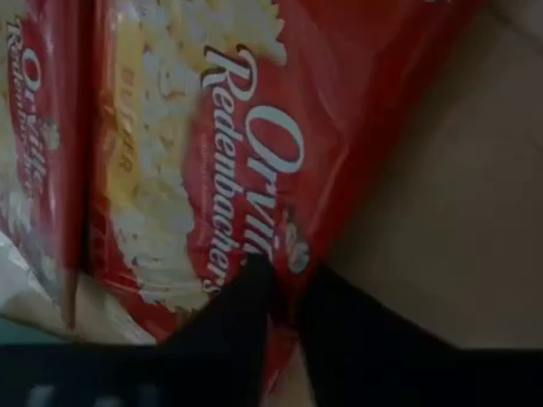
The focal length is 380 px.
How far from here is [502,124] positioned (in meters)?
0.085

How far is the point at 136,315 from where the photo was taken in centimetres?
15.0

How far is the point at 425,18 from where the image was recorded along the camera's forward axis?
7.8 centimetres

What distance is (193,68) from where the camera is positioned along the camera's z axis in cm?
11.3

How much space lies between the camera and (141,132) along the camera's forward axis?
0.129 meters

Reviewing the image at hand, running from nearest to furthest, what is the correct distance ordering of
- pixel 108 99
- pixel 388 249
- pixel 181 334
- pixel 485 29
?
pixel 181 334 < pixel 485 29 < pixel 388 249 < pixel 108 99

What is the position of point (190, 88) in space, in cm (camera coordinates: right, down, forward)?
(-2.5, -3.5, 11.6)

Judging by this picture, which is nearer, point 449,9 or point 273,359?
point 449,9

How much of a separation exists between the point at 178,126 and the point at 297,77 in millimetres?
45

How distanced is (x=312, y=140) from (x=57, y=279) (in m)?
0.137

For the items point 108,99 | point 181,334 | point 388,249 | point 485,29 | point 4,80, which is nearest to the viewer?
point 181,334

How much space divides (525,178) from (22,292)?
0.906ft

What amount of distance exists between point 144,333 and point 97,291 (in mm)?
44

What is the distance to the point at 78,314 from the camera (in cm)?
19.9

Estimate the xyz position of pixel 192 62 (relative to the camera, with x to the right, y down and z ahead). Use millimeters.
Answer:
(-24, -42, 113)

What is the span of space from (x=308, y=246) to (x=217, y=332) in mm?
44

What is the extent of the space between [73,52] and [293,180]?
9.4cm

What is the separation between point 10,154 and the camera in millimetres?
173

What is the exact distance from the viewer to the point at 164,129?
0.125 meters

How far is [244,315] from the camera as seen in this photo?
6.8 centimetres

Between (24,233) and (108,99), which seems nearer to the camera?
(108,99)

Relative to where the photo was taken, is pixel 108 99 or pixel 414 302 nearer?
pixel 414 302

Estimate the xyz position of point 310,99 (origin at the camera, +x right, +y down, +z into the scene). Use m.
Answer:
(0.009, -0.026, 0.096)
